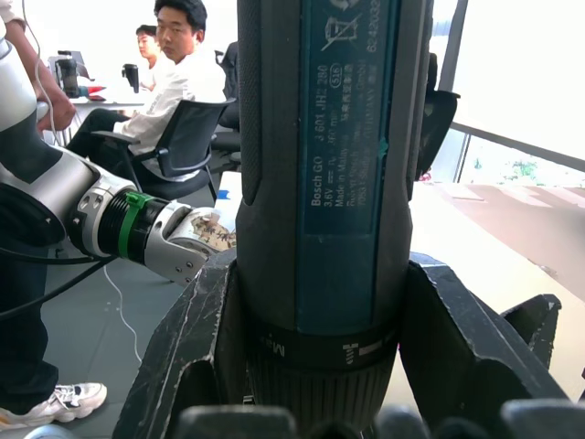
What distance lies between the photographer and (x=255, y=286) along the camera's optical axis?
74 millimetres

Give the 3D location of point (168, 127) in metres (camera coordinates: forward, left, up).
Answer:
(1.465, 0.527, 0.367)

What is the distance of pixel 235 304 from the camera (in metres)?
0.074

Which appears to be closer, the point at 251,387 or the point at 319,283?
the point at 319,283

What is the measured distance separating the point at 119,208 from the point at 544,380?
0.271m

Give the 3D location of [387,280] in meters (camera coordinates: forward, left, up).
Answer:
(0.072, -0.018, -0.013)

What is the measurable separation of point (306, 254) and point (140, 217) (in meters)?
0.228

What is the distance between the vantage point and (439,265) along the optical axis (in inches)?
3.05

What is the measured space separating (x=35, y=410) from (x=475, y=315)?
1262 millimetres

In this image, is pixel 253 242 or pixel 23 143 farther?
pixel 23 143

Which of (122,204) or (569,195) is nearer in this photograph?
(122,204)

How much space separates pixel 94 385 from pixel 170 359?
1.249 m

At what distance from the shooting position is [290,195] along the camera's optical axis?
6.5 centimetres

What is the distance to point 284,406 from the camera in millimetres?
81

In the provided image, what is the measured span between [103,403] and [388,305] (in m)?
1.252

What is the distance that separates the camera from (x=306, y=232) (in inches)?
2.60

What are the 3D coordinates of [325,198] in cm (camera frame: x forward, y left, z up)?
(6.4, -0.5, 0.3)

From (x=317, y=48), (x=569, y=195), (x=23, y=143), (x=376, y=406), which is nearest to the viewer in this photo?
(x=317, y=48)

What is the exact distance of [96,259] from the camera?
0.289 m

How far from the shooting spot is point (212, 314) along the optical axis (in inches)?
2.49

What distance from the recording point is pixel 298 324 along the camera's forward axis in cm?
7.2

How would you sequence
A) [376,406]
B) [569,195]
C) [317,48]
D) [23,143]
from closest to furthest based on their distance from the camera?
[317,48]
[376,406]
[23,143]
[569,195]

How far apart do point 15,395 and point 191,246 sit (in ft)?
3.227
